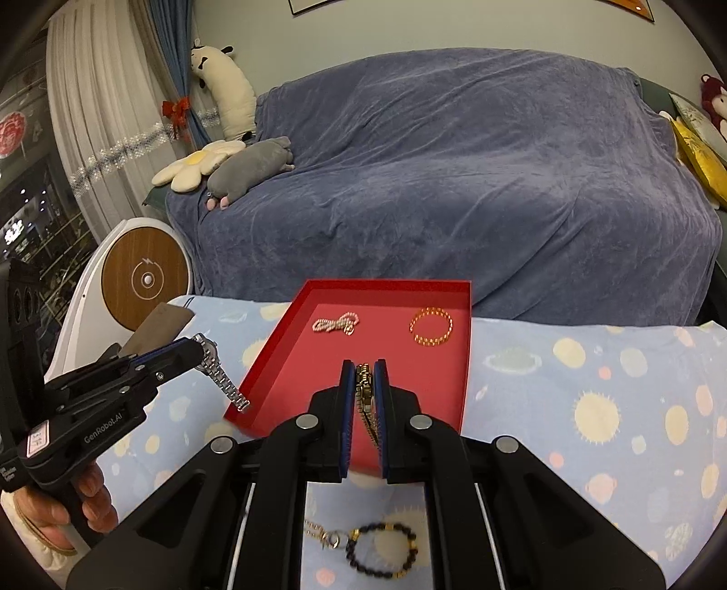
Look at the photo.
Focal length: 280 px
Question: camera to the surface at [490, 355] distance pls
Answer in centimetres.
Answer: 30.5 cm.

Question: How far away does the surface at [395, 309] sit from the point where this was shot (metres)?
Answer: 0.399 m.

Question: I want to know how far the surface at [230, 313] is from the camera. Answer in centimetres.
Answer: 47.9 cm.

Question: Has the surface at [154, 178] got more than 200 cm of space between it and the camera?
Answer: No.

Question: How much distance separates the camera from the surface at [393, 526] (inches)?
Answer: 7.4 in.

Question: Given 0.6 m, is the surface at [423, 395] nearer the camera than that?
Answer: Yes.

